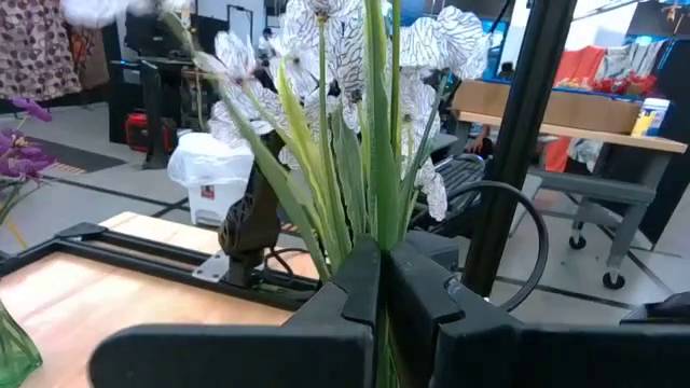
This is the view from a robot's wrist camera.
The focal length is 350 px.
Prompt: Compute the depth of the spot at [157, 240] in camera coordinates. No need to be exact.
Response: The camera is 70 centimetres from the spot at [157, 240].

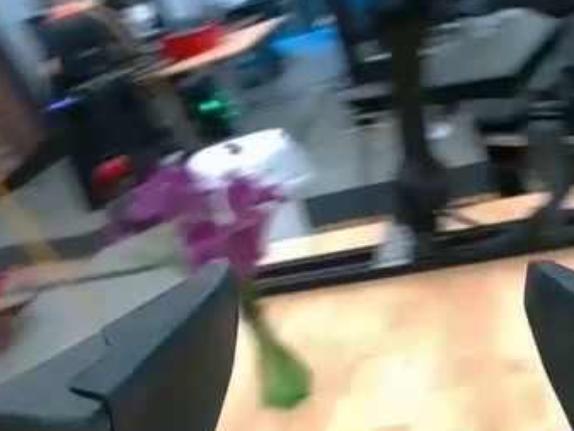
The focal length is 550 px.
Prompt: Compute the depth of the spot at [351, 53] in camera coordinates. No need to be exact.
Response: The camera is 134 centimetres from the spot at [351, 53].

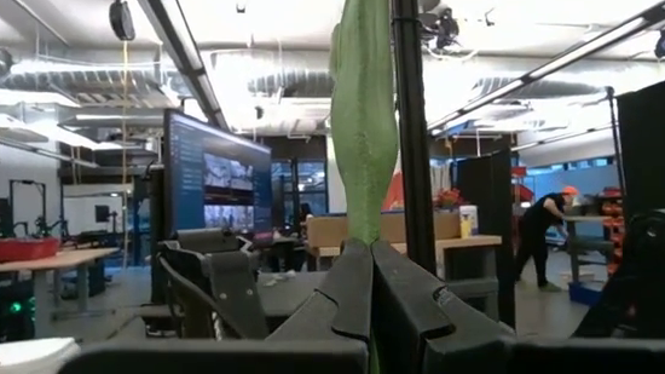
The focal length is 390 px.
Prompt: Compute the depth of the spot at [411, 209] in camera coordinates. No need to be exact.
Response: The camera is 62 centimetres from the spot at [411, 209].

